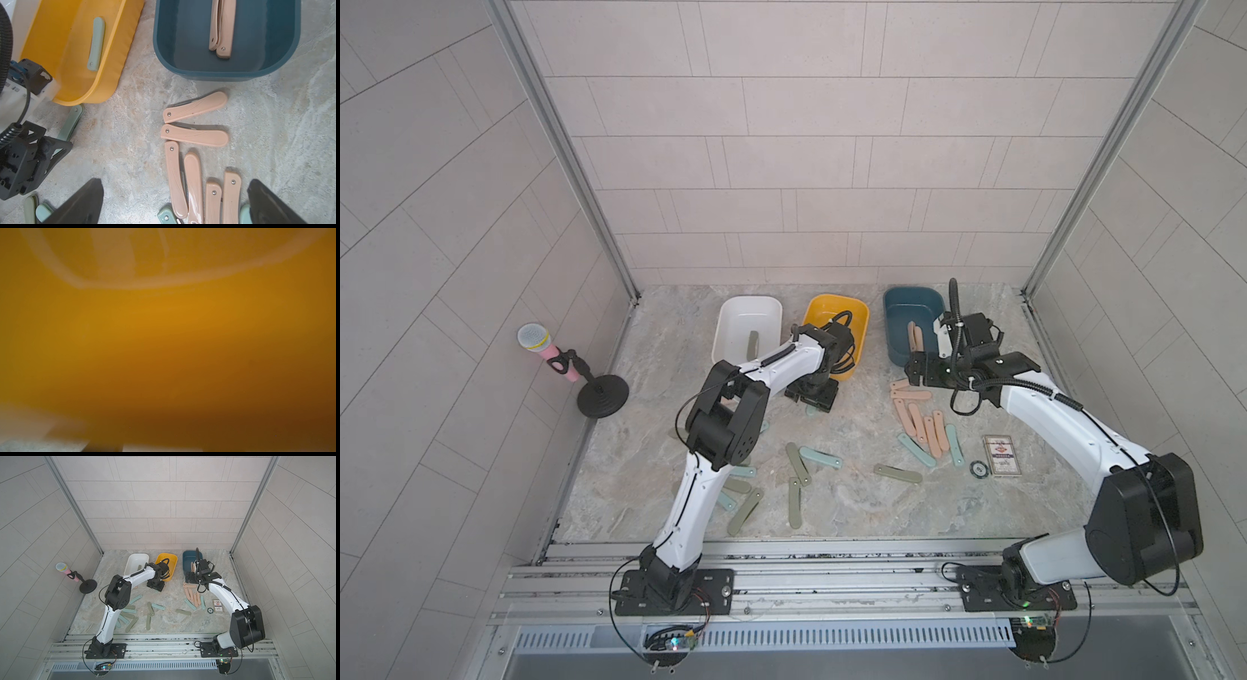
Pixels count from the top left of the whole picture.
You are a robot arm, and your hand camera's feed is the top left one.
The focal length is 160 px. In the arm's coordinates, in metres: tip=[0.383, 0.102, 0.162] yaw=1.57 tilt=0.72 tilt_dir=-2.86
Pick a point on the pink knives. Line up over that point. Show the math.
Pink knives: pixel (195, 136)
Going straight down, the gripper lands at: (197, 154)
Error right in the image ≈ -0.003 m
Error up in the image ≈ 0.024 m
Image right, in the arm's axes = (cos(yaw), sin(yaw)) = (cos(1.57), sin(1.57)) = (0.001, 1.000)
Image up, in the arm's axes = (-sin(yaw), cos(yaw)) = (-1.000, 0.001)
Move = error right * image right + error up * image up = -0.003 * (0.001, 1.000) + 0.024 * (-1.000, 0.001) = (-0.024, -0.003) m
Target = tip + move = (0.383, 0.102) + (-0.024, -0.003) = (0.359, 0.099) m
Distance to move = sqrt((-0.024)^2 + (-0.003)^2) = 0.024 m
Lined up before the move (within 0.02 m)? 0.024 >= 0.02, so no
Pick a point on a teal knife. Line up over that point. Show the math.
Teal knife: pixel (72, 120)
Going straight down, the gripper lands at: (197, 154)
Error right in the image ≈ -0.232 m
Error up in the image ≈ 0.048 m
Image right, in the arm's axes = (cos(yaw), sin(yaw)) = (cos(1.57), sin(1.57)) = (0.001, 1.000)
Image up, in the arm's axes = (-sin(yaw), cos(yaw)) = (-1.000, 0.001)
Move = error right * image right + error up * image up = -0.232 * (0.001, 1.000) + 0.048 * (-1.000, 0.001) = (-0.048, -0.232) m
Target = tip + move = (0.383, 0.102) + (-0.048, -0.232) = (0.335, -0.130) m
Distance to move = sqrt((-0.048)^2 + (-0.232)^2) = 0.237 m
Lined up before the move (within 0.02 m)? 0.237 >= 0.02, so no
